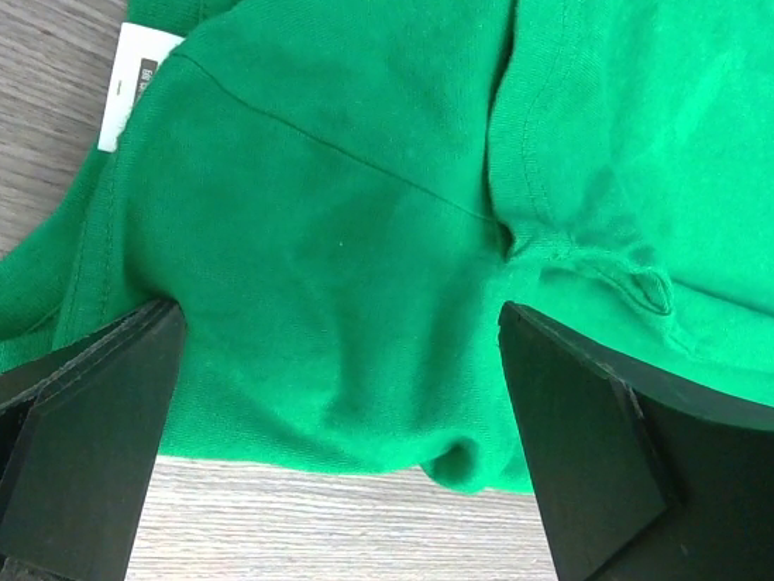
Distance from the claw tips to the white tag at pixel (144,47) is estimated at eight centimetres.
Looking down the gripper's axis, the fingertips are behind the green shirt at pixel (420,117) by five centimetres.
In this image, the green shirt at pixel (420,117) sits on the gripper's right.
